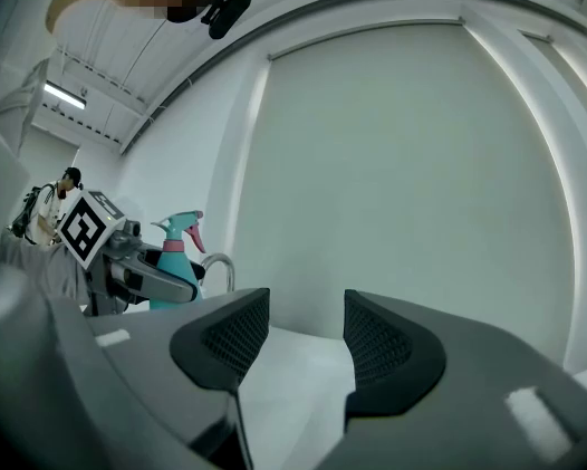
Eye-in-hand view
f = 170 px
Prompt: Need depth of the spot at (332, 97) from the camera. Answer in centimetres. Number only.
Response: 64.9

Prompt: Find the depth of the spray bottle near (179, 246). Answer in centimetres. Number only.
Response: 22.0

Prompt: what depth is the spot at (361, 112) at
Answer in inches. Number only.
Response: 22.7

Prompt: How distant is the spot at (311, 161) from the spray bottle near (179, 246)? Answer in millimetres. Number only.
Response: 594

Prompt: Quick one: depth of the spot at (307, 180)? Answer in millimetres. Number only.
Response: 654

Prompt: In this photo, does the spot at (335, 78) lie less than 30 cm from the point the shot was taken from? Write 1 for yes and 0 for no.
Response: 0

